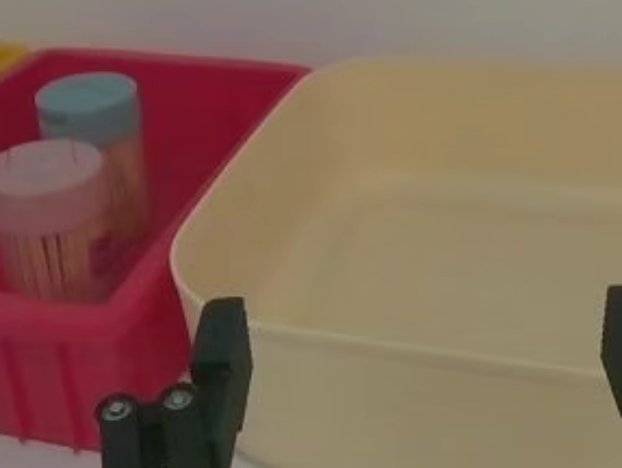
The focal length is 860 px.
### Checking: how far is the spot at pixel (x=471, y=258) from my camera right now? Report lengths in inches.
Approx. 17.1 in

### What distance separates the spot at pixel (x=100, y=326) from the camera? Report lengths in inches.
Approx. 11.6 in

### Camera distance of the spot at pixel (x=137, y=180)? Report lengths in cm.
Approx. 44.6 cm

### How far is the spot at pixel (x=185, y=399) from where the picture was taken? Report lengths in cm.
Approx. 15.2 cm

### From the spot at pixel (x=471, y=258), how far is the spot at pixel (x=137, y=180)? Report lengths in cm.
Approx. 17.5 cm

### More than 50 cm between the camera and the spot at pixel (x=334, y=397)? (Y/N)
N

